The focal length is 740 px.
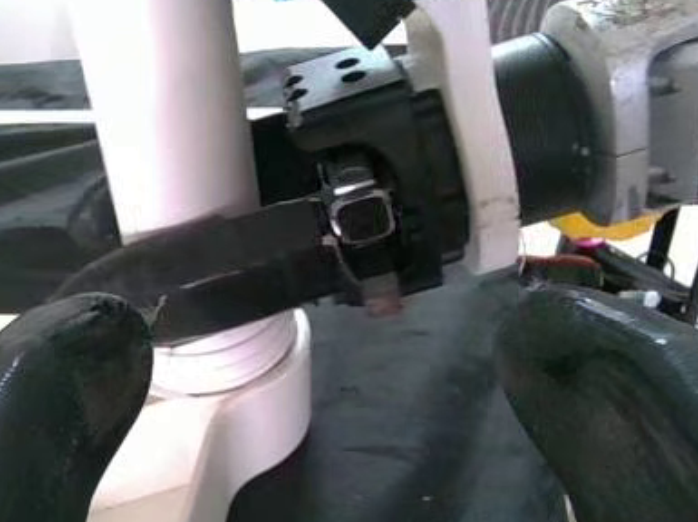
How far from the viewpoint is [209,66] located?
168mm

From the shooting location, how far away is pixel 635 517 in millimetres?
75

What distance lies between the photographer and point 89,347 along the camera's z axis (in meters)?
0.08

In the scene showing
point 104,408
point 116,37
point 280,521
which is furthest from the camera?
point 280,521

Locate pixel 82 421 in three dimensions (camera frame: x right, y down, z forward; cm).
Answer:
(-2.9, 1.7, 7.7)

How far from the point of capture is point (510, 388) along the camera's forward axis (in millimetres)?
102

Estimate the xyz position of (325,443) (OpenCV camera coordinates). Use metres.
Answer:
(-0.008, 0.058, 0.235)

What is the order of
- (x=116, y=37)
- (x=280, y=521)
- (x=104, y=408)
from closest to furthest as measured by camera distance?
(x=104, y=408), (x=116, y=37), (x=280, y=521)

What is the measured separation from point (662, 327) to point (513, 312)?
0.081 ft

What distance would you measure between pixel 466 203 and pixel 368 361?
11.0cm

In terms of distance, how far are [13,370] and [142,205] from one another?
4.46 inches

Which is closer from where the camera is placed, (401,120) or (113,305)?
(113,305)

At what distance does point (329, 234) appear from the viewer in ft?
0.55

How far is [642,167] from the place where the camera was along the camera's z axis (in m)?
0.18

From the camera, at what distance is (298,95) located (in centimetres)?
17.9

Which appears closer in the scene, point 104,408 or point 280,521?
point 104,408

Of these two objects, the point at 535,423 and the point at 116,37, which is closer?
the point at 535,423

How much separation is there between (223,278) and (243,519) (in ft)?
0.28

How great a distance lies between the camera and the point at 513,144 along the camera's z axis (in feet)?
0.57

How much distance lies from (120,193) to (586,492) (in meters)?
0.14

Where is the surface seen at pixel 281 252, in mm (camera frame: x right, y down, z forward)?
(-15, -2, 164)

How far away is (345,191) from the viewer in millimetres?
165

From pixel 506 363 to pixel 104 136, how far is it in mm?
120
